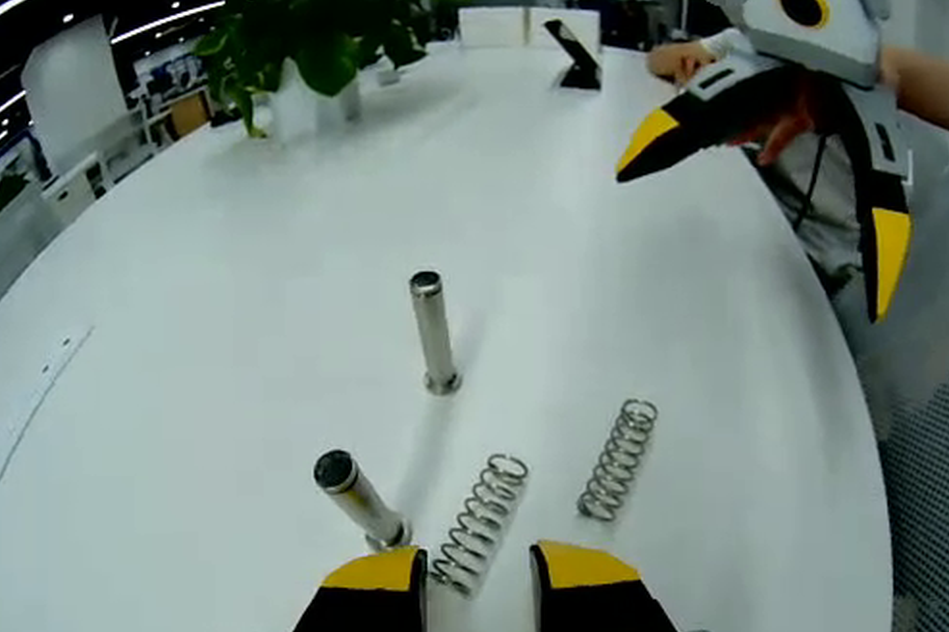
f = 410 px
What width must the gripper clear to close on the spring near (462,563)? Maybe 1.7 cm.
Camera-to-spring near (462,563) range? Close to 13.5 cm.
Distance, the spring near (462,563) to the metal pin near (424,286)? ~10.1 cm
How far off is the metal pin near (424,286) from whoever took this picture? Roughly 14.4 cm from the viewpoint.
